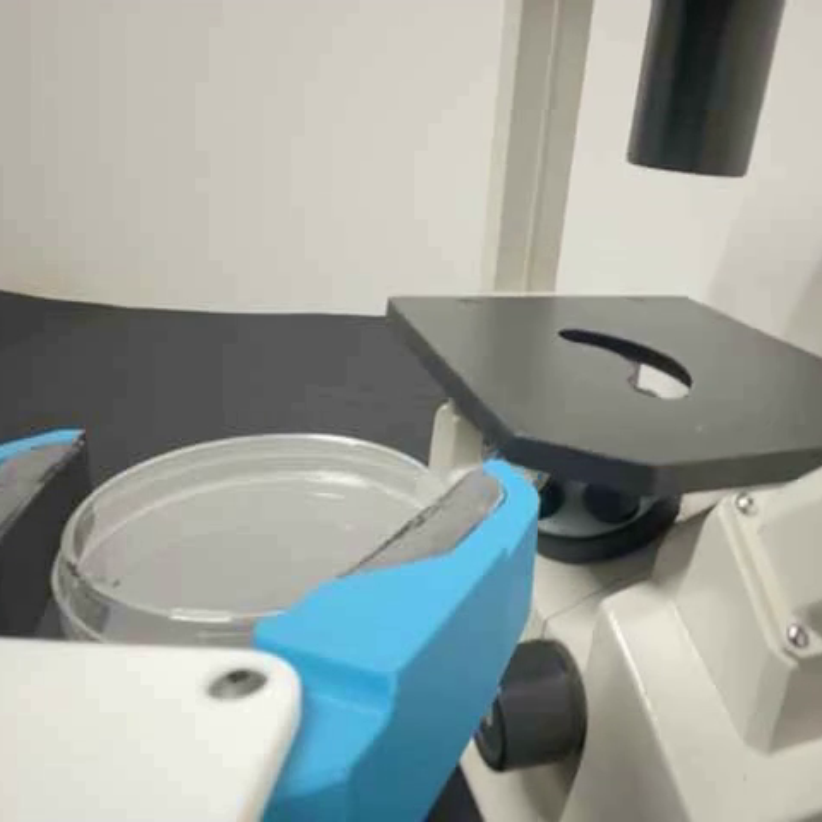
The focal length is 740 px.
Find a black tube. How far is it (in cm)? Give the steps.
Pixel: (706, 81)
Endpoints: (641, 72), (765, 92)
Size in the image = sqrt((765 - 641)**2 + (92 - 72)**2) = 126 px
Real size ~ 4.8 cm
Depth = focal length * real size / size in the image = 740 * 4.8 / 126 = 28.2 cm
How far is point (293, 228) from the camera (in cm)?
111.9
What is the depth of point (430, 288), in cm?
118.8
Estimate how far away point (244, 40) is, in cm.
101.4
